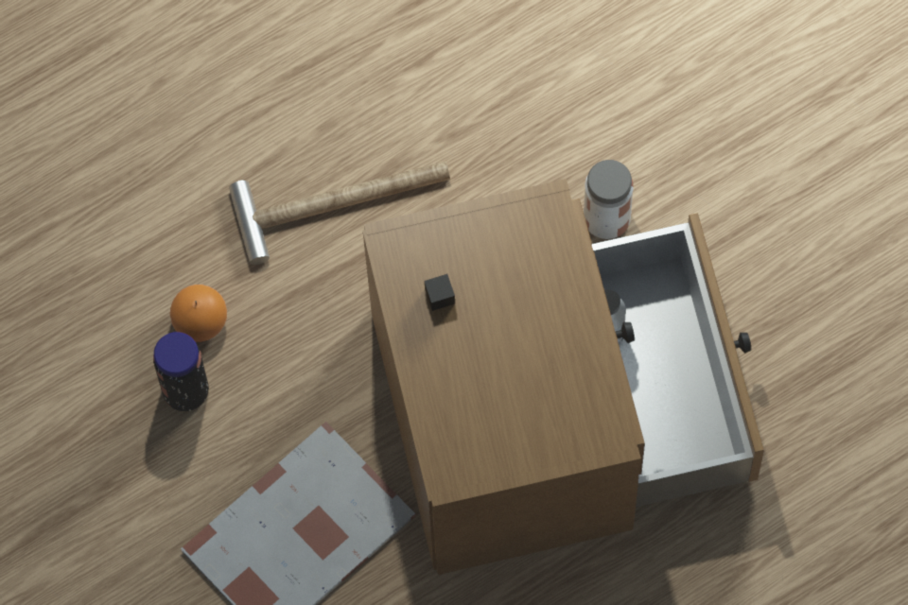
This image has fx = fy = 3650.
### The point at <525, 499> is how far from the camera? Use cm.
Around 441 centimeters.

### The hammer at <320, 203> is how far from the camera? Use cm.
Around 478 centimeters.

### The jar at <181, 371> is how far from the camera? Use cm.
Around 457 centimeters.

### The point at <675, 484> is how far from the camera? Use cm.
Around 459 centimeters.

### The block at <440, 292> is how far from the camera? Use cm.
Around 441 centimeters.

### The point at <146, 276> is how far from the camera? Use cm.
Around 478 centimeters.

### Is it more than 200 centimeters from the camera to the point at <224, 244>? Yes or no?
Yes.

